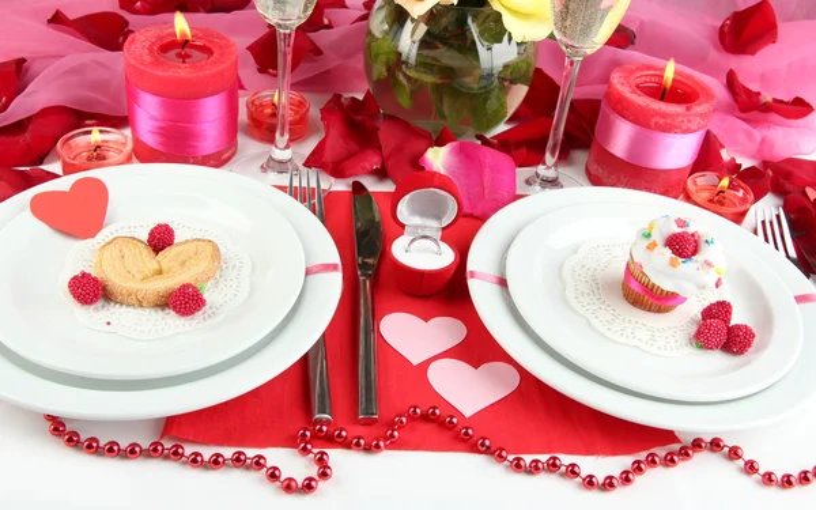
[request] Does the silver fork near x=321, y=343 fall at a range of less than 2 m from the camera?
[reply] yes
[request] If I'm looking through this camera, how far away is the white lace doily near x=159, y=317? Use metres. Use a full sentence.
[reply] The range from the camera to the white lace doily near x=159, y=317 is 0.859 m.
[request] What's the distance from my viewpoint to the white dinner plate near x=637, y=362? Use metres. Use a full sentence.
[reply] The camera is separated from the white dinner plate near x=637, y=362 by 0.876 m.
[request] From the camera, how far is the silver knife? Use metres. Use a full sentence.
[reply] The z-distance from the camera to the silver knife is 0.947 m.
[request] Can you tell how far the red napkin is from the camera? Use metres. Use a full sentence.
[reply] The z-distance from the camera to the red napkin is 0.877 m.
